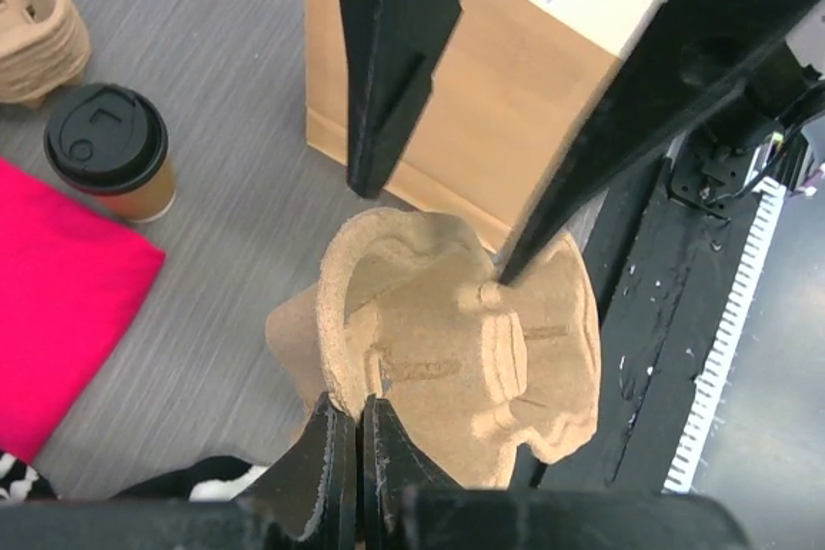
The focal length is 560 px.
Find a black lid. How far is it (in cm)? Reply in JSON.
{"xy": [106, 136], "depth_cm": 40.8}
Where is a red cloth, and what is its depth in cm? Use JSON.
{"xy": [30, 285], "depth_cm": 45.9}
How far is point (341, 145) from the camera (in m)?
0.503
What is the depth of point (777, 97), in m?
0.477
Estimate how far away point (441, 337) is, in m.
0.207
